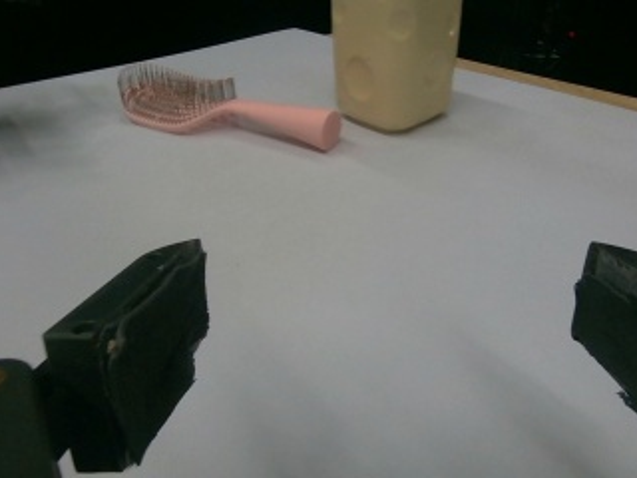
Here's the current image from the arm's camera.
In the actual world, the point at 478,40 is how far from the point at 608,305?
Answer: approximately 1697 mm
Guess how far the point at 458,369 is from the lens.
Answer: approximately 171 mm
Give me the depth of the point at 359,405.
Answer: approximately 163 mm
Quick one: depth of the point at 184,349?
Answer: approximately 84 mm
In this picture, how far from the camera is the point at 608,305?
Answer: approximately 75 mm
Depth check: is the point at 478,40 in front of the point at 506,413 from the camera's point of view? Answer yes or no.
Answer: no
